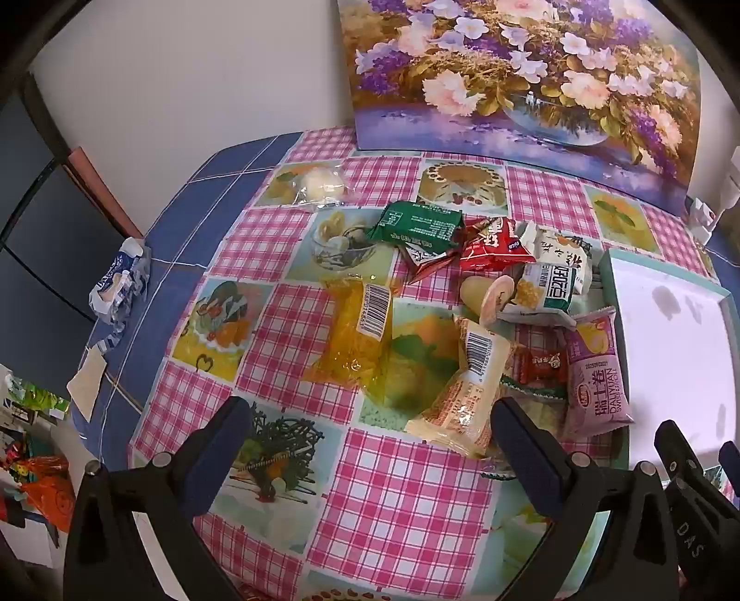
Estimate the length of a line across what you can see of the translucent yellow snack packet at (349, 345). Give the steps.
Physical span ≈ 8.2 cm
Edge pixels: (340, 385), (364, 282)
Span in the image = √((364 - 340)² + (385 - 282)²) = 106 px
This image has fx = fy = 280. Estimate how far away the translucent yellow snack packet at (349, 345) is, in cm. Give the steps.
Distance from the camera = focal length × physical span / span in the image = 280 × 8.2 / 106 = 21.7 cm
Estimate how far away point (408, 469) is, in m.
0.195
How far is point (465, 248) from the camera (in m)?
0.236
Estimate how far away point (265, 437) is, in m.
0.226
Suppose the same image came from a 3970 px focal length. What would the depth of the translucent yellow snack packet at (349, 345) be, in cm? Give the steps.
Distance from the camera = focal length × physical span / span in the image = 3970 × 8.2 / 106 = 307.1 cm
